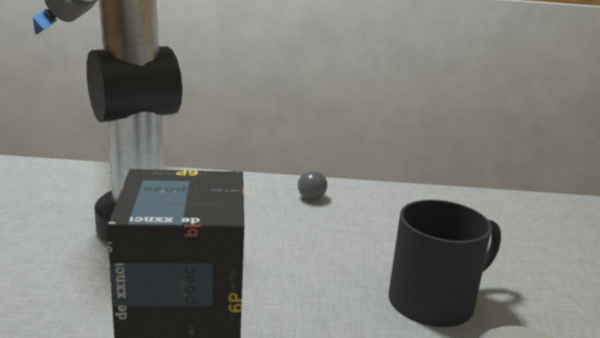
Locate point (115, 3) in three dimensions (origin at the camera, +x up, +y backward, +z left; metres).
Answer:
(0.159, -0.595, 0.178)

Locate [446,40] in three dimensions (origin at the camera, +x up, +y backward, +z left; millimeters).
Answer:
(239, -1146, -272)

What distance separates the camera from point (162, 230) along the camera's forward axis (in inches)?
13.17

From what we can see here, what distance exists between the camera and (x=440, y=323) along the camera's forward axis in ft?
1.899

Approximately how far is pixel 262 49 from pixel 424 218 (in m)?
0.631

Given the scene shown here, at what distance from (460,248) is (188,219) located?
293 mm

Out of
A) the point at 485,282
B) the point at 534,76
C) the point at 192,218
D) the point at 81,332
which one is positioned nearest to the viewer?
the point at 192,218

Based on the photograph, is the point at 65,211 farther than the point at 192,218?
Yes

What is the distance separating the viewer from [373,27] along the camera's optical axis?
1.139 metres

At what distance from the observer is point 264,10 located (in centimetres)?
113.1

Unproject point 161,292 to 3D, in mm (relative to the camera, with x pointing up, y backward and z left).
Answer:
(-70, -350, 79)

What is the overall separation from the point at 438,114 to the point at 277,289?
0.692m

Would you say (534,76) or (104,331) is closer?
(104,331)

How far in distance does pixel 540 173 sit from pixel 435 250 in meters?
0.790

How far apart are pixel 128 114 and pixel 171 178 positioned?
26.4 cm

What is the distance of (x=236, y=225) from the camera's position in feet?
1.111

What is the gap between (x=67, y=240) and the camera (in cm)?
67.8

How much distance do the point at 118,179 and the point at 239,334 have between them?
13.69 inches

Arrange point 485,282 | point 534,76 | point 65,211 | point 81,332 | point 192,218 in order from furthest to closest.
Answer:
point 534,76 → point 65,211 → point 485,282 → point 81,332 → point 192,218

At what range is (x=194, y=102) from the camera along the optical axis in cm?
120.4

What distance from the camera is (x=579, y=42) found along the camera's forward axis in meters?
1.143

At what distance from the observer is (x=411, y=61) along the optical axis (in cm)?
116.3
